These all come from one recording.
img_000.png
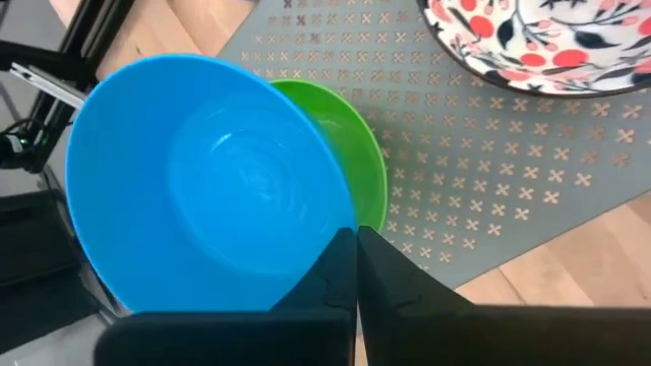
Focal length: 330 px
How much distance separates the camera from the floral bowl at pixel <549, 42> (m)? 0.150 m
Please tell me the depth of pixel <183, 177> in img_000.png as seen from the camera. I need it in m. 0.161 m
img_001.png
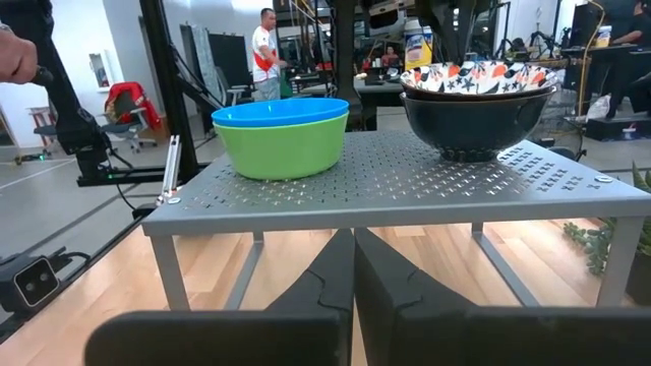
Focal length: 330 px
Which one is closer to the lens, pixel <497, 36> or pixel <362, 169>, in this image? Pixel <362, 169>
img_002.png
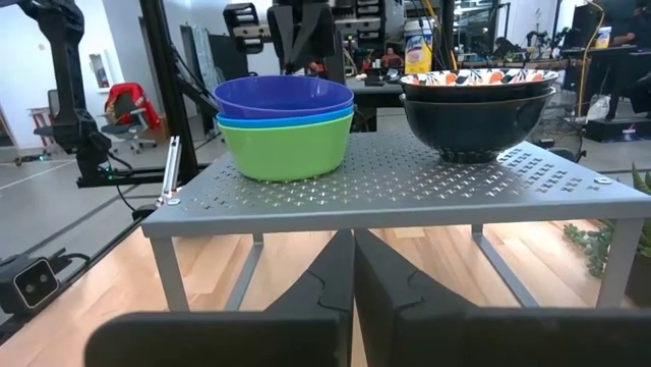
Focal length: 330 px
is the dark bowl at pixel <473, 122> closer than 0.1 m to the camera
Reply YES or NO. NO
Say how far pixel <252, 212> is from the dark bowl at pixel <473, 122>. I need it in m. 0.164 m
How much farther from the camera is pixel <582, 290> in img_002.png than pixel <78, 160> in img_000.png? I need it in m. 0.211 m
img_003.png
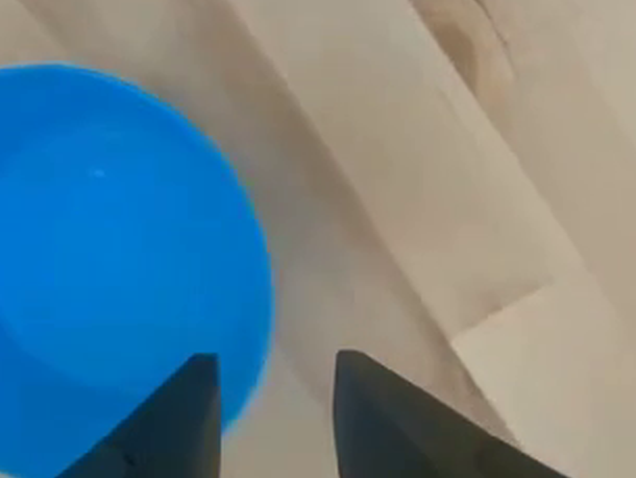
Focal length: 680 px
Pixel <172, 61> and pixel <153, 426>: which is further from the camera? Pixel <172, 61>
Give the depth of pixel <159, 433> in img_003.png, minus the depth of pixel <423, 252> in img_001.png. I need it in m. -0.354 m
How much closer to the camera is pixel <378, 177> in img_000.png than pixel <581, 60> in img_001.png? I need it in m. 3.343 m
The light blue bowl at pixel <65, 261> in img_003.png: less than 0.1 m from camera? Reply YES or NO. NO
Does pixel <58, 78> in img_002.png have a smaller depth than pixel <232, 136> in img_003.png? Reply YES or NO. NO
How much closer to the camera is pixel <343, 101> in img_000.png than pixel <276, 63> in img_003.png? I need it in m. 0.038 m
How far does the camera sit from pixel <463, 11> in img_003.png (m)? 0.197 m
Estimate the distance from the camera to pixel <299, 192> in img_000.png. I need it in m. 0.145 m
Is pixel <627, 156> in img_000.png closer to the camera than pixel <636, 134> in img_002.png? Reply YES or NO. YES
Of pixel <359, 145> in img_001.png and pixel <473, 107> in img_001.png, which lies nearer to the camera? Pixel <473, 107> in img_001.png
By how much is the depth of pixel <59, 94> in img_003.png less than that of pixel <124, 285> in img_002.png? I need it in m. 0.225 m
